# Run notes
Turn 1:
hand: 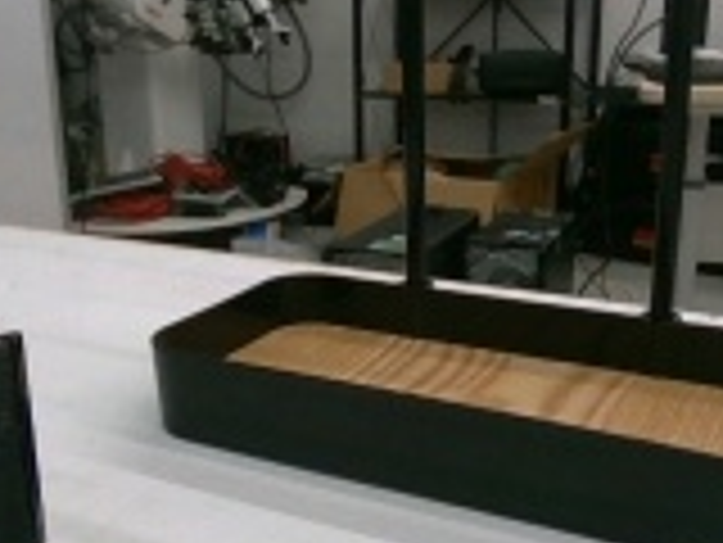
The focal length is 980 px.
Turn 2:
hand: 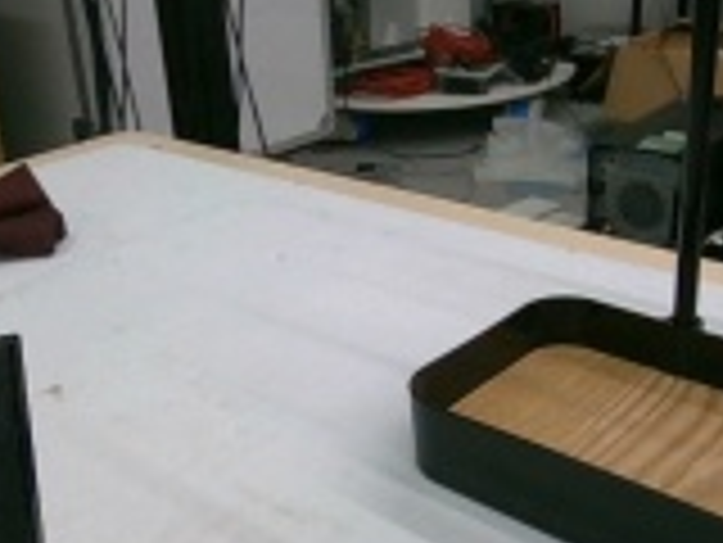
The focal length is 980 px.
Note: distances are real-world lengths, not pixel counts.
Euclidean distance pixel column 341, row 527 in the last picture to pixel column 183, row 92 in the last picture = 4 ft
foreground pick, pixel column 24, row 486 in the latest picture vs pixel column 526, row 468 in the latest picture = pixel column 24, row 486 in the latest picture
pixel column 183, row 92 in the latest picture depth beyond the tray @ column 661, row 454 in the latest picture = 4 ft
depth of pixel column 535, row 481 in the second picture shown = 1 ft
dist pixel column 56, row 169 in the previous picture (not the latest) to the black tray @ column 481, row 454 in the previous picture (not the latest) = 8 ft
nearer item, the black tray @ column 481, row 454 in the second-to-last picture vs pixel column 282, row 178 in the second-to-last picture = the black tray @ column 481, row 454 in the second-to-last picture
